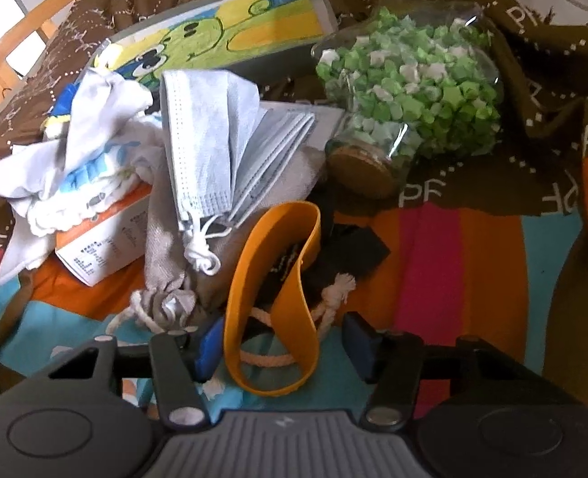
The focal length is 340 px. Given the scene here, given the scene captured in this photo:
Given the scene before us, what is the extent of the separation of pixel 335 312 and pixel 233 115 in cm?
12.0

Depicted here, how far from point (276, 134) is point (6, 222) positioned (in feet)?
1.07

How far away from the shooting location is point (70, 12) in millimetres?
546

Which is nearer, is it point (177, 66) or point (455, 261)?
point (455, 261)

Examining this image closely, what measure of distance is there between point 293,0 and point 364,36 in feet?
0.84

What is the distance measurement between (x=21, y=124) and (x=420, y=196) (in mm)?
478

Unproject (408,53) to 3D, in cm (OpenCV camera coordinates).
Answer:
(8.0, -12.9, 19.9)

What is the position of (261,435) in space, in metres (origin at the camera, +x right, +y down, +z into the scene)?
(-0.005, 0.034, 0.051)

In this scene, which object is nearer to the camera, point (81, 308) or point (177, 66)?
point (81, 308)

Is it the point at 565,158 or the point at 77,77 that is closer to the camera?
the point at 565,158

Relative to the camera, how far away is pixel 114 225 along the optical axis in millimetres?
204

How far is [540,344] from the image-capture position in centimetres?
13.0

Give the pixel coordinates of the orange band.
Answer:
(273,299)

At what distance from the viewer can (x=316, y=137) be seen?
0.22 meters

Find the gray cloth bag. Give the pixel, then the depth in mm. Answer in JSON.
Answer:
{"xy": [177, 258], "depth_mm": 172}

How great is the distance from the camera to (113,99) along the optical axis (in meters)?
0.20

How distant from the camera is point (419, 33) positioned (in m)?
0.20

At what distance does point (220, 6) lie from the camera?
0.42 metres

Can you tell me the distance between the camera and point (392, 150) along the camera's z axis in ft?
0.61

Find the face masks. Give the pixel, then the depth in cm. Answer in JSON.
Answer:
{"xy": [214, 140], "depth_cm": 16.7}

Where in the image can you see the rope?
[268,358]
